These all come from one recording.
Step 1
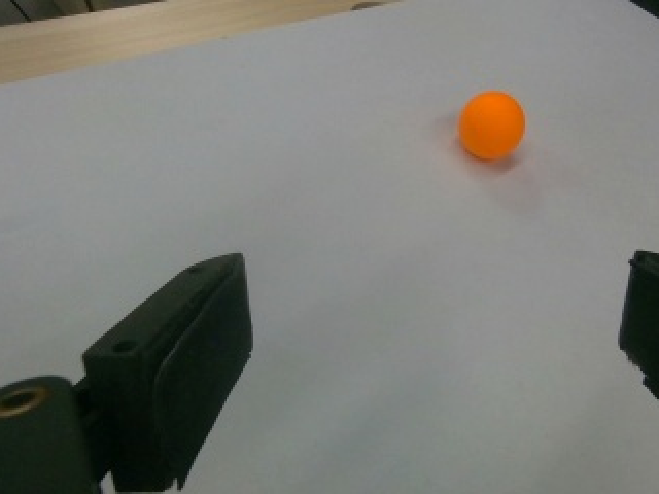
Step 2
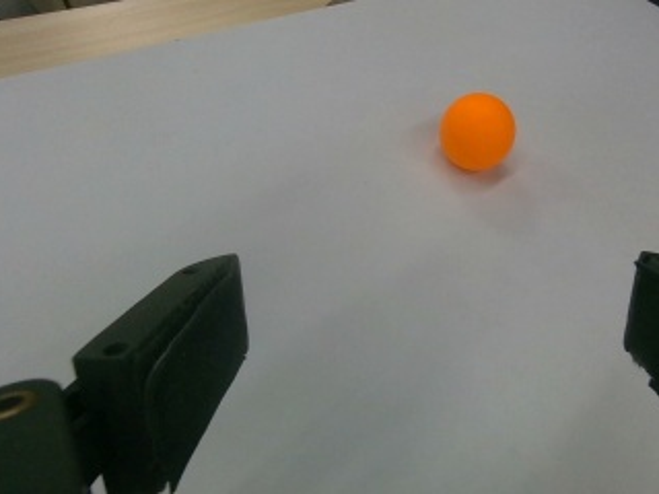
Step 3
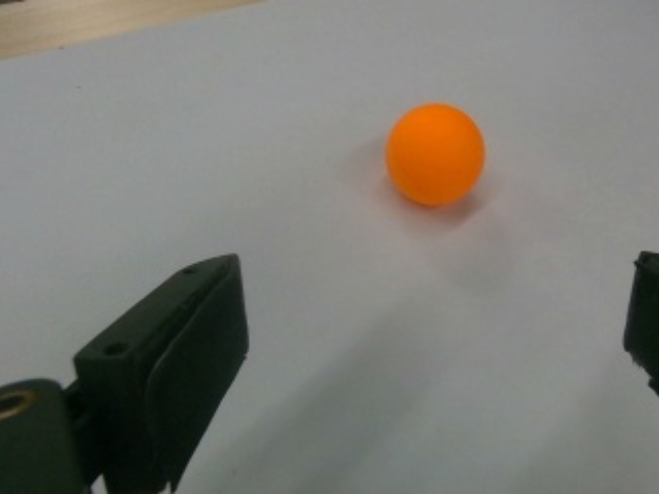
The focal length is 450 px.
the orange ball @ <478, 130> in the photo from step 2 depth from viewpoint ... 22.3cm.
